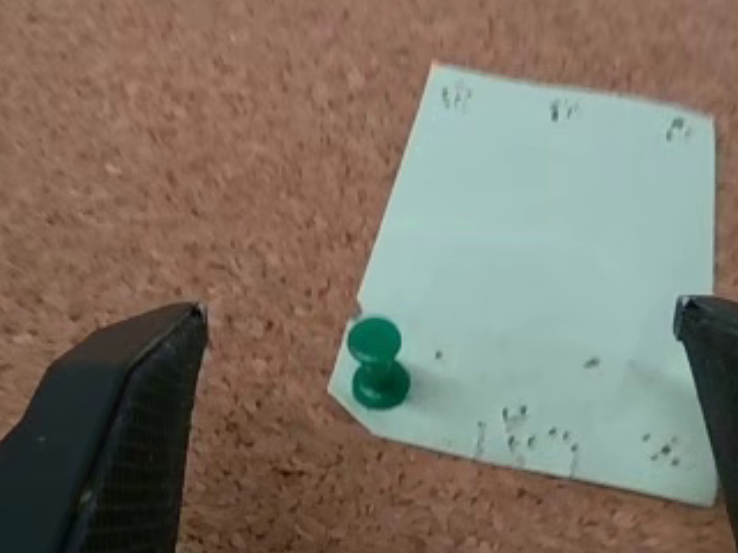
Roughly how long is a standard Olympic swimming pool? An Olympic swimming pool is 50 metres long.
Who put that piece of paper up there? Can't tell from the photo
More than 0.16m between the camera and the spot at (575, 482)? No.
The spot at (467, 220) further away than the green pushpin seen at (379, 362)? Yes.
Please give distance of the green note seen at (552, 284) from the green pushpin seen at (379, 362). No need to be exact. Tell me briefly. It's about 0.03m.
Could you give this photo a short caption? Pinned paper on a brown speckled surface
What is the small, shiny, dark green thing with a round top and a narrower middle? A pushpin
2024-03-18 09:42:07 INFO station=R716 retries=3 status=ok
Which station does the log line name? The log line names station R716.
